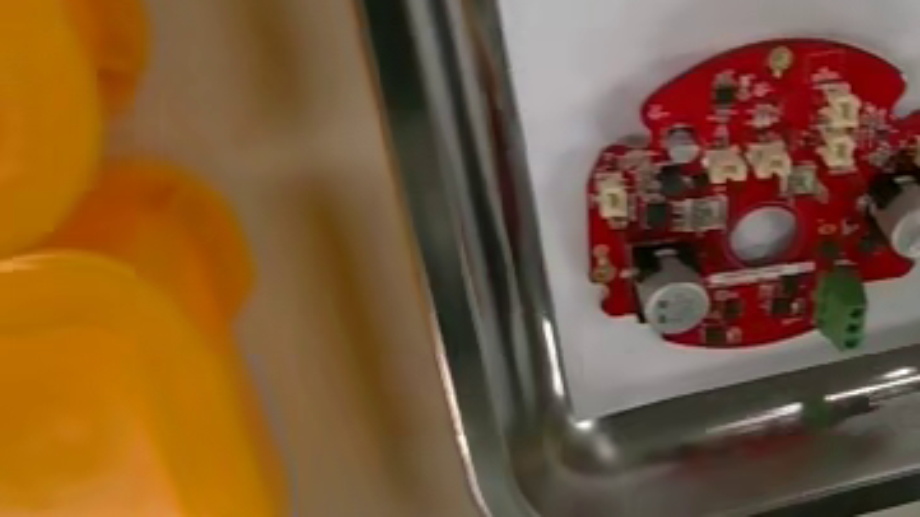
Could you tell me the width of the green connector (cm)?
about 1.3 cm
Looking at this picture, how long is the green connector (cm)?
about 2.2 cm
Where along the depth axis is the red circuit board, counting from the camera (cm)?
about 23.9 cm
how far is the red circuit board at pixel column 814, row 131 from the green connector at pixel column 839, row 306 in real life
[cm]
about 4.9 cm
